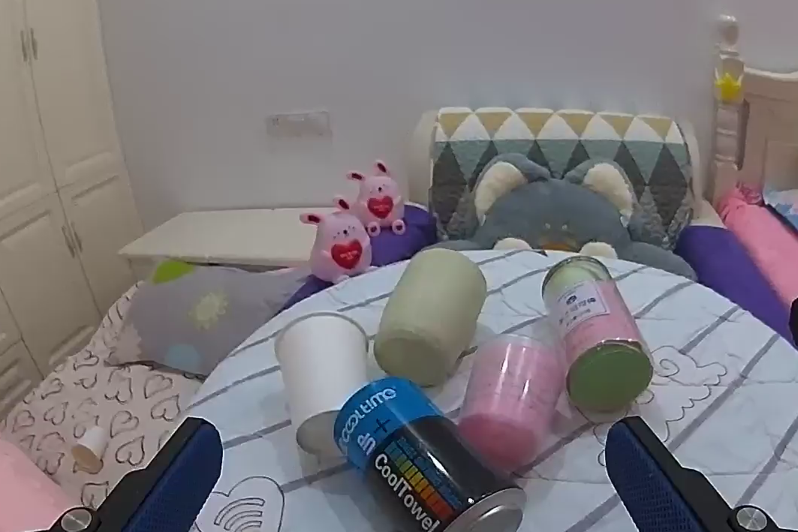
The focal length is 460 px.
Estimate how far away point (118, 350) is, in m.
1.127
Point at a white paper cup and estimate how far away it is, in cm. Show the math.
Pixel: (318, 350)
Edge pixels: (287, 392), (367, 374)
Size in the image = √((367 − 287)² + (392 − 374)²) = 82 px
True size ≈ 5.6 cm
Distance = focal length × true size / size in the image = 460 × 5.6 / 82 = 31.4 cm
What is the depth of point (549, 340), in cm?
39.6
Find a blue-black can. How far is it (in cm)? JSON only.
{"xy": [456, 506], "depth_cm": 19.6}
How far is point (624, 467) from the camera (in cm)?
9.8
